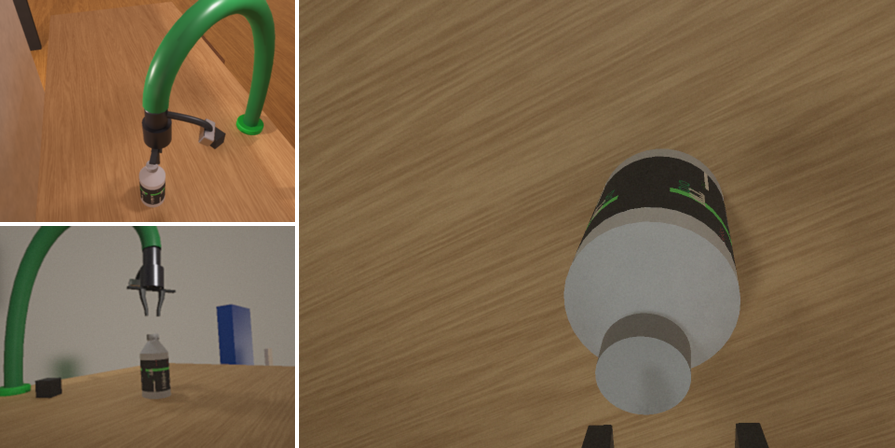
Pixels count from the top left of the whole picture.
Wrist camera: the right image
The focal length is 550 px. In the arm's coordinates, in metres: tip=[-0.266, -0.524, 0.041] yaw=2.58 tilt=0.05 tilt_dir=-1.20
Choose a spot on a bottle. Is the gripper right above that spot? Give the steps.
Bottle: pixel (654, 280)
Spot straight below the gripper: (678, 283)
Error right in the image ≈ -0.009 m
Error up in the image ≈ 0.003 m
Image right, in the arm's axes = (cos(yaw), sin(yaw)) = (cos(2.58), sin(2.58)) = (-0.846, 0.533)
Image up, in the arm's axes = (-sin(yaw), cos(yaw)) = (-0.533, -0.846)
Move = error right × image right + error up × image up = -0.009 × (-0.846, 0.533) + 0.003 × (-0.533, -0.846) = (0.006, -0.007) m
Target = tip + move = (-0.266, -0.524) + (0.006, -0.007) = (-0.260, -0.531) m
Distance to move = √(0.006² + (-0.007)²) = 0.009 m
Lined up (within 0.02 m)? 0.009 < 0.02, so yes
